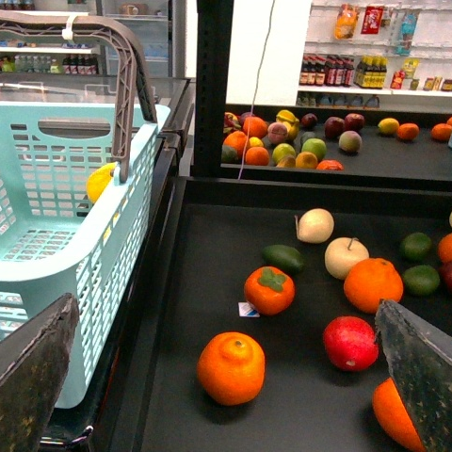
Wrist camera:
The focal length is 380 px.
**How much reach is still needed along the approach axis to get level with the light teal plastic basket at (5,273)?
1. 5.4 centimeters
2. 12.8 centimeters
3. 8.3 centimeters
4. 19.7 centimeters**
3. 8.3 centimeters

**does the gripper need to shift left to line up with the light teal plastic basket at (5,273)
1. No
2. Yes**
2. Yes

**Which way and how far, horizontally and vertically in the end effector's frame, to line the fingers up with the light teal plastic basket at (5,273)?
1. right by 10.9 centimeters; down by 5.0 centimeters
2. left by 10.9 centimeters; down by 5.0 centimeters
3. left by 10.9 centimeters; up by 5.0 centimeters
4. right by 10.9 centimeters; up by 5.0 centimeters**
2. left by 10.9 centimeters; down by 5.0 centimeters

